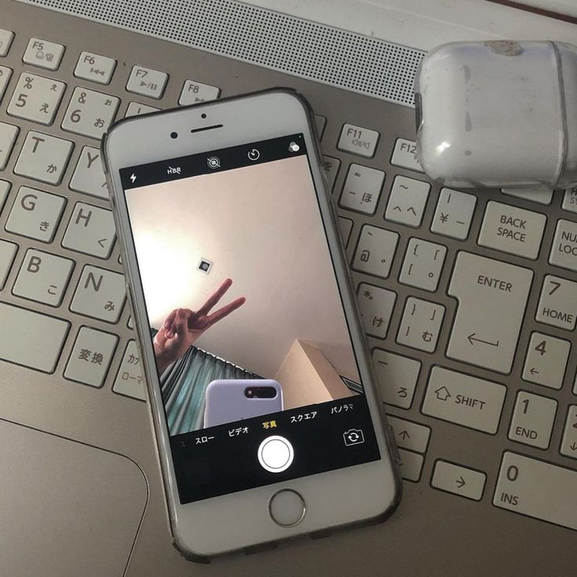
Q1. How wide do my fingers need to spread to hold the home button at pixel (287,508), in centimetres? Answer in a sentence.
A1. The physical width of the home button at pixel (287,508) comes out to 1.1 centimetres.

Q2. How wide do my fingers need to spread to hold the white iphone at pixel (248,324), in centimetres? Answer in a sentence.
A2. The physical width of the white iphone at pixel (248,324) comes out to 6.7 centimetres.

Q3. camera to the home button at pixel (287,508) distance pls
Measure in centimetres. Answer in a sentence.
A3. The home button at pixel (287,508) lies at roughly 26.2 centimetres from the camera.

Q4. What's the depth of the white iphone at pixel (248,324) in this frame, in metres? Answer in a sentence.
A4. Seen from the camera, the white iphone at pixel (248,324) lies at a depth of 0.274 metres.

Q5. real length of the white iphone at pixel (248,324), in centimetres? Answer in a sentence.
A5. Based on the photo, the length of the white iphone at pixel (248,324) is estimated at 13.7 centimetres.

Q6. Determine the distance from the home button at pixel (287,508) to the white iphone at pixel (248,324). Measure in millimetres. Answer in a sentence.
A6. In the real scene, the home button at pixel (287,508) and the white iphone at pixel (248,324) are separated by 57 millimetres, point to point.

